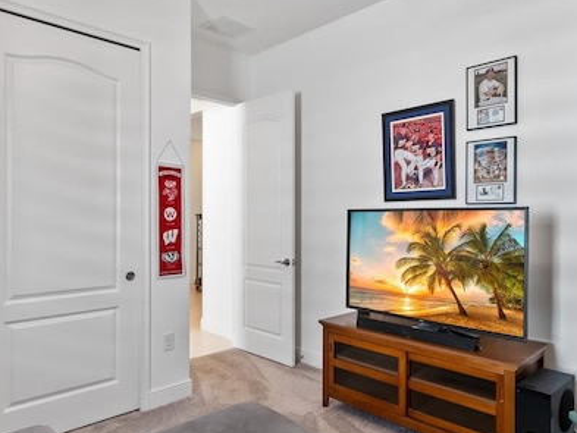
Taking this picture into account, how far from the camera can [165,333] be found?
2.94 m

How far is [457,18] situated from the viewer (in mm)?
2741

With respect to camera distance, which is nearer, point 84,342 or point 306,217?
point 84,342

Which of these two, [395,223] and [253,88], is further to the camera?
[253,88]

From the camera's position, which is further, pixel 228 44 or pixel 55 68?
pixel 228 44

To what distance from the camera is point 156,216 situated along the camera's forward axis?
2.92 m

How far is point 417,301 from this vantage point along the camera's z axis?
2.47m

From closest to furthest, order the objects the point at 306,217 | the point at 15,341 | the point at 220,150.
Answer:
1. the point at 15,341
2. the point at 306,217
3. the point at 220,150

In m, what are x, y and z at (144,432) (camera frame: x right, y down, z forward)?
(-0.83, 1.26, 2.52)

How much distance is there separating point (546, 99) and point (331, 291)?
202 centimetres

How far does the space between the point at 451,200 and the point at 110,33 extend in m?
2.37

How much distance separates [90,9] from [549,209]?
2.90 m

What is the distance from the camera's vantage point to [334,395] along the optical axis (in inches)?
107

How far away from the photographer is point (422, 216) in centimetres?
247

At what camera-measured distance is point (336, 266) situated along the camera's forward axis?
11.3ft

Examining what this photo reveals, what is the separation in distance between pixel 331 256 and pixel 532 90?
1838mm

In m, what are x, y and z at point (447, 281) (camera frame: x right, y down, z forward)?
(0.89, 0.36, 2.35)

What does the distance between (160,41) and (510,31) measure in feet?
7.20

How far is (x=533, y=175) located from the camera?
7.79ft

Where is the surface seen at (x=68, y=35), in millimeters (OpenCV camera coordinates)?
(-1262, -1038, 2639)

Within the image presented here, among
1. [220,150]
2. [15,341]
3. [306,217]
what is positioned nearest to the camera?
[15,341]

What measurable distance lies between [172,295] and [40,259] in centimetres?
82

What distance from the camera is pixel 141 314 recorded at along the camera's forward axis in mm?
2855
